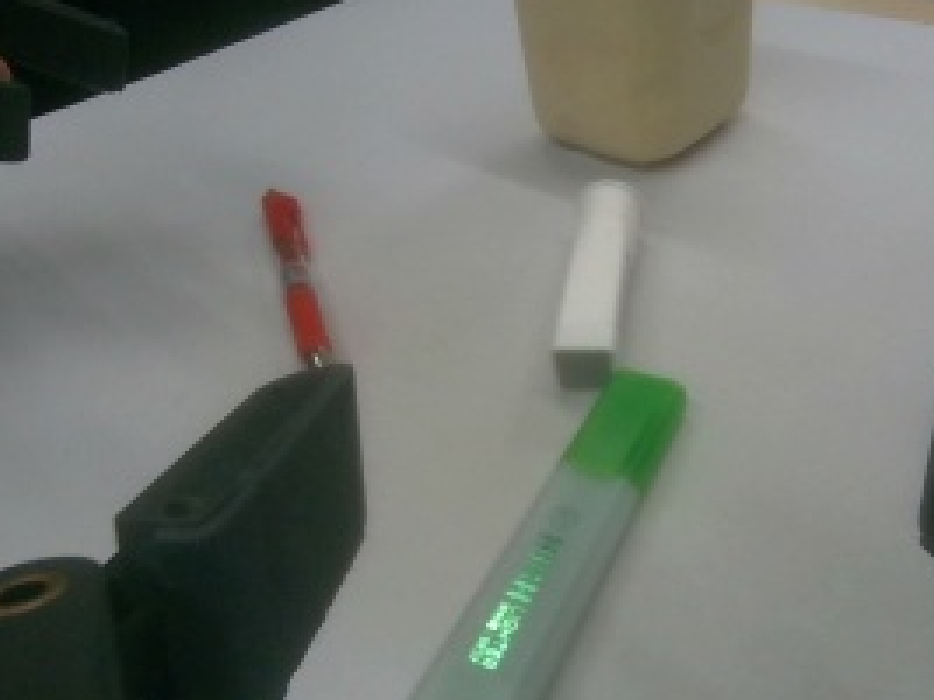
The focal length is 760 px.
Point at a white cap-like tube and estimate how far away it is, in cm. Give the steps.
Location: (596, 281)
Endpoints: (563, 278), (625, 289)
Size in pixels = √((625 − 563)² + (289 − 278)²) = 63 px
Physical size ≈ 2.1 cm
Distance = focal length × physical size / size in pixels = 760 × 2.1 / 63 = 25.3 cm
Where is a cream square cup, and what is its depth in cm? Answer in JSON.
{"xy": [638, 43], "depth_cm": 30.2}
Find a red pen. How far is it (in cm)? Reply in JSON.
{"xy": [295, 281], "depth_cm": 29.1}
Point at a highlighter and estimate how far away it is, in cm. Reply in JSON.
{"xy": [550, 575], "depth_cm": 17.8}
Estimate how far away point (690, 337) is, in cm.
25.8
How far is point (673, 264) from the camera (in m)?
0.289
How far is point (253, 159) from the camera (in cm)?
39.1
